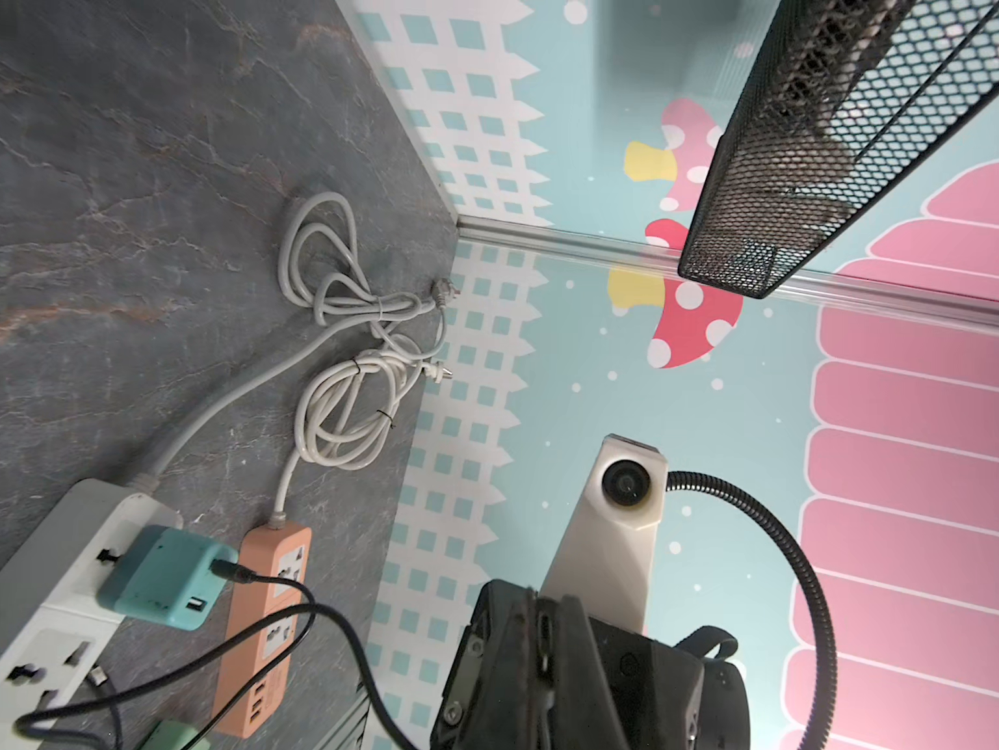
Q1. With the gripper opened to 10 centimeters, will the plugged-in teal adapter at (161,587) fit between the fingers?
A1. yep

